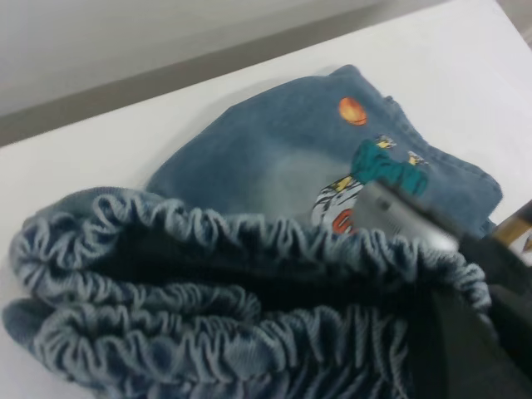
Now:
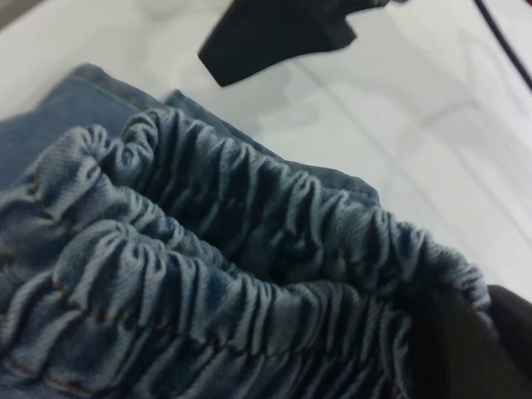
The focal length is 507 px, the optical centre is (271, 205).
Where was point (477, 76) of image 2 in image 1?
out of view
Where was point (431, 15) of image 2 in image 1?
out of view
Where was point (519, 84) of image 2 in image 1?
out of view
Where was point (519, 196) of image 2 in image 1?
out of view
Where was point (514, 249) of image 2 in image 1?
out of view
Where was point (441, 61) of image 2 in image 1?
out of view
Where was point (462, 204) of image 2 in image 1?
out of view
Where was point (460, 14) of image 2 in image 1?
out of view
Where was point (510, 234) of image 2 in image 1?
out of view
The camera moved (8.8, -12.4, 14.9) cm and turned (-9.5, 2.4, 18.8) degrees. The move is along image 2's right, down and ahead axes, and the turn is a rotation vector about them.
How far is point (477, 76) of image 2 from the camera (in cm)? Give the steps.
Same point in image 1: out of view, so can't triangulate
Depth by eye ≈ 37.8 cm
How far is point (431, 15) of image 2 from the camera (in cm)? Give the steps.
Same point in image 1: out of view, so can't triangulate
Depth by eye ≈ 38.6 cm
